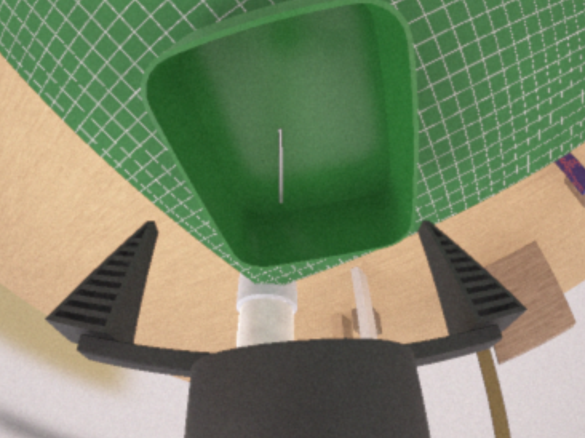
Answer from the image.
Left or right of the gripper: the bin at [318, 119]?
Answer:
Right
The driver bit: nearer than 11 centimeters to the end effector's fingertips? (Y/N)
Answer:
N
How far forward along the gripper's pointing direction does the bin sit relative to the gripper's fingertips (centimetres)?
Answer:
14.1 centimeters
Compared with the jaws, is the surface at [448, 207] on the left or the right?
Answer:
Right
